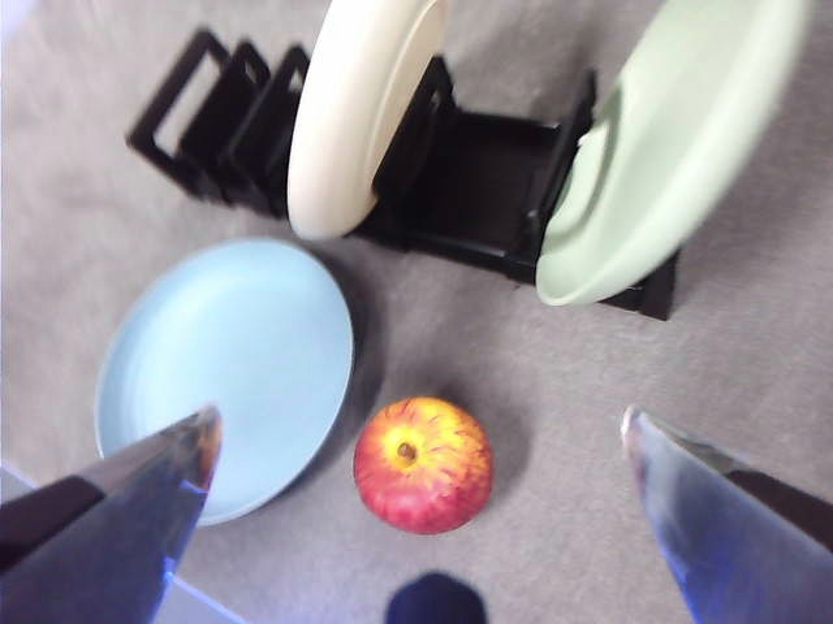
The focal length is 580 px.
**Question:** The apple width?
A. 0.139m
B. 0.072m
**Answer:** B.

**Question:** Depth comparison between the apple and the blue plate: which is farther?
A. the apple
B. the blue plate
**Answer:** B.

